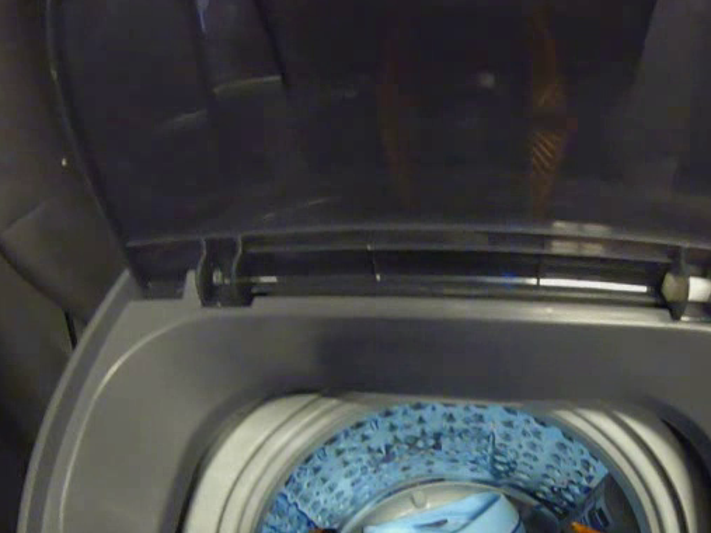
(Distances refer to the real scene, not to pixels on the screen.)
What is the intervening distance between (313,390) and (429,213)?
4.89 inches

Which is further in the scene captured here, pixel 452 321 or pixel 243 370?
pixel 243 370

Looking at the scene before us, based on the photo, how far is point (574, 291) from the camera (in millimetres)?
193

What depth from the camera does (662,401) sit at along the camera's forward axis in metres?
0.188

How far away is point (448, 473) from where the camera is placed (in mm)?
205

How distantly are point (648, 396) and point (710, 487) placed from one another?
0.070 meters

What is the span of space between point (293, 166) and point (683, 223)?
0.578 ft

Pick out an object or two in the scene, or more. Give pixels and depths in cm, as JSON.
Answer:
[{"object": "washing machine drum", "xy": [445, 453], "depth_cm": 20.9}]

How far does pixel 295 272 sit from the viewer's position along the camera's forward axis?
0.229m

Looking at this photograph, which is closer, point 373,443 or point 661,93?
point 661,93

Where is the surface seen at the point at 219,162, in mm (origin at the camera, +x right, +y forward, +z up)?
(-66, 210, 59)

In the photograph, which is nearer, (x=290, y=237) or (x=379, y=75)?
(x=379, y=75)

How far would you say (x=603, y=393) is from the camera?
7.80 inches

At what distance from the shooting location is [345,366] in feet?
0.739

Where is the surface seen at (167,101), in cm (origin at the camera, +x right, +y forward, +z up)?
(-9.2, 19.4, 9.3)

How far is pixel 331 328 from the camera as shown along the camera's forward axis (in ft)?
0.688

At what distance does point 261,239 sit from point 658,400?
225 mm

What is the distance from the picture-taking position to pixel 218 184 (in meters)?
0.218
